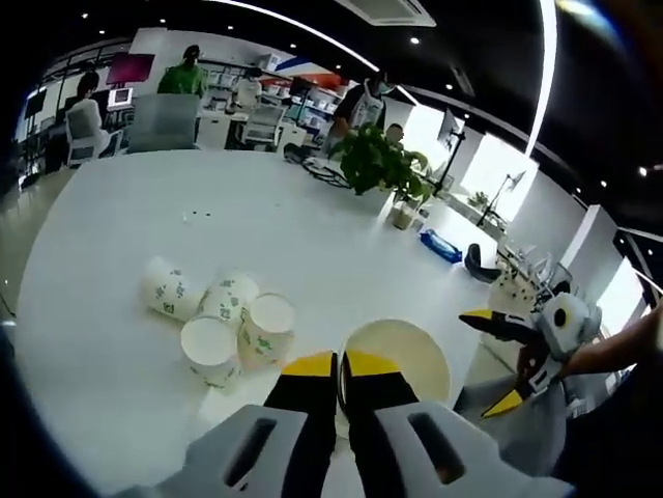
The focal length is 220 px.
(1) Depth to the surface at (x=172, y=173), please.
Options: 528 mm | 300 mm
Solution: 528 mm
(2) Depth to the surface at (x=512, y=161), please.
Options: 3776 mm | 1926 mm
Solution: 3776 mm
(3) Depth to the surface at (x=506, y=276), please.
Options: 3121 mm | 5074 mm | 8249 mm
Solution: 3121 mm
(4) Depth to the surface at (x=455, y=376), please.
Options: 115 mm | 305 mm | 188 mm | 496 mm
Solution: 305 mm
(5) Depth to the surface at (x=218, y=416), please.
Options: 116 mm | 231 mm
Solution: 116 mm
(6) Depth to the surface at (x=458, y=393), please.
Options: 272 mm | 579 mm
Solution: 272 mm
